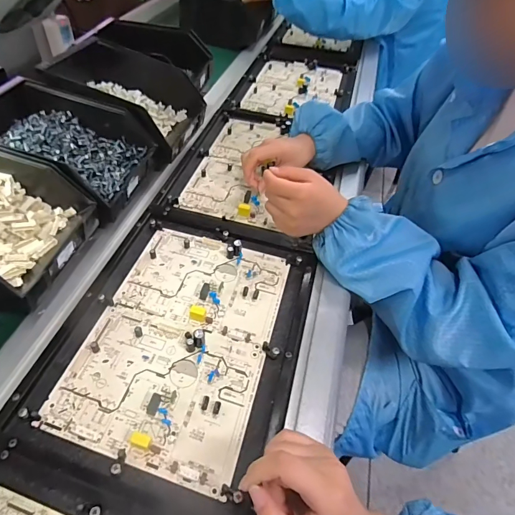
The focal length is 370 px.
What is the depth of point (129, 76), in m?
0.588
